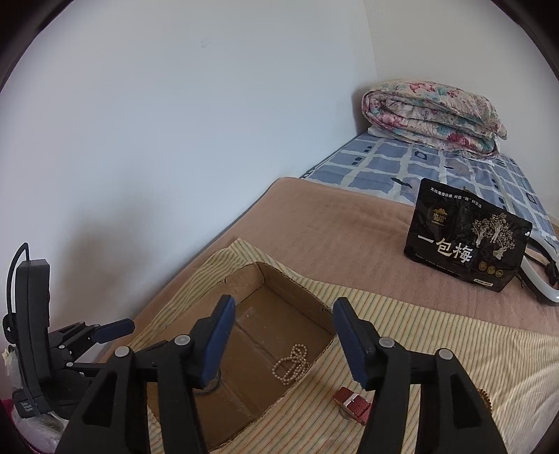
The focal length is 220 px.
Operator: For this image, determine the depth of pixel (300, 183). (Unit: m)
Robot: Approximately 0.587 m.
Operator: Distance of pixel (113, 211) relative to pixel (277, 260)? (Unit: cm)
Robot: Approximately 32.5 cm.
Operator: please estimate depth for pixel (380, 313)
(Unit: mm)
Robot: Approximately 290 mm.
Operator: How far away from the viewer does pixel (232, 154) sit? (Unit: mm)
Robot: Approximately 466 mm.
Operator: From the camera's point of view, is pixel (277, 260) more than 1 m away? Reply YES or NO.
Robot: NO.
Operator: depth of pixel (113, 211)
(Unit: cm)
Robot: Approximately 29.3 cm.
